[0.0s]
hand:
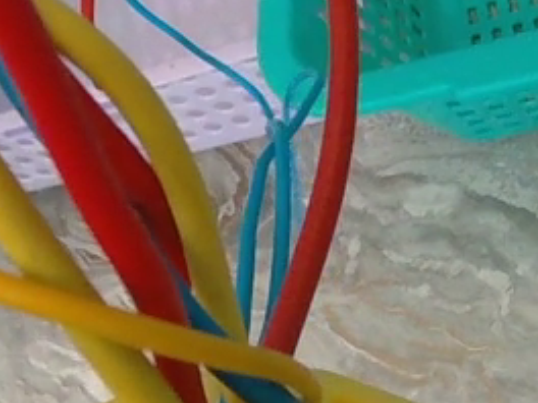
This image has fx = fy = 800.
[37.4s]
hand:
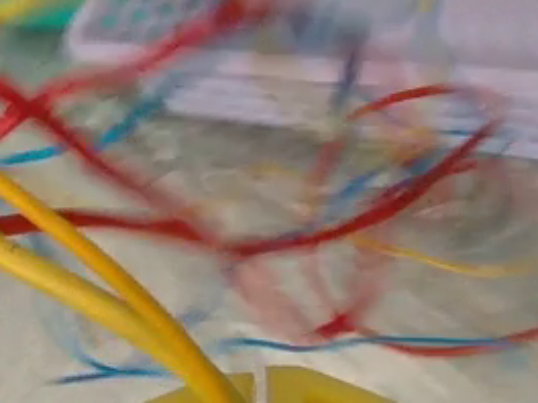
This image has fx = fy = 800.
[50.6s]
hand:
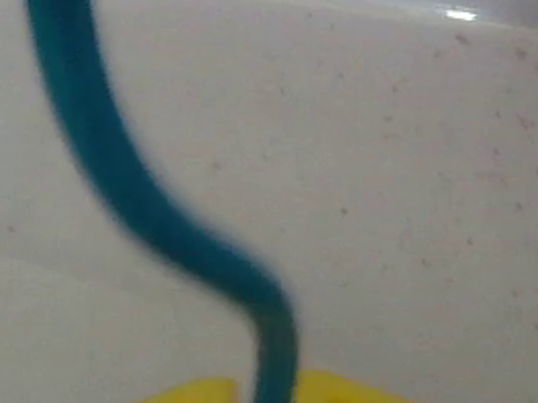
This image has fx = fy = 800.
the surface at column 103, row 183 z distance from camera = 0.162 metres
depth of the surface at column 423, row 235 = 0.163 metres
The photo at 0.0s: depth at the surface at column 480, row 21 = 0.344 metres
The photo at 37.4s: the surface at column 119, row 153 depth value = 0.448 metres
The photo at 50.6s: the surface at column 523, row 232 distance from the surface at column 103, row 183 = 0.086 metres
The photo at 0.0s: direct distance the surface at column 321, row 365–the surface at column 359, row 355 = 0.016 metres
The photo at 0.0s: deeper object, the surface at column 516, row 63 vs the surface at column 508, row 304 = the surface at column 508, row 304
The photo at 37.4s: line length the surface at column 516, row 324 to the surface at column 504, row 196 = 0.054 metres
